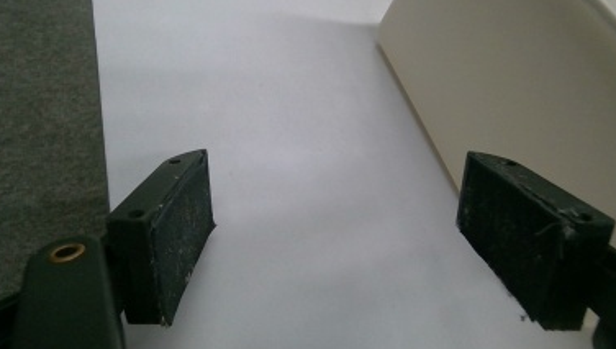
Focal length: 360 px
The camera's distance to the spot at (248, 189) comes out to 12.6 centimeters.
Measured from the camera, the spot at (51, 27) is 91.2 centimeters away.
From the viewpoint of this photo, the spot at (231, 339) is 10.5 centimeters away.
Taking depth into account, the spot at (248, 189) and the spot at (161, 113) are 4.0 centimeters apart.
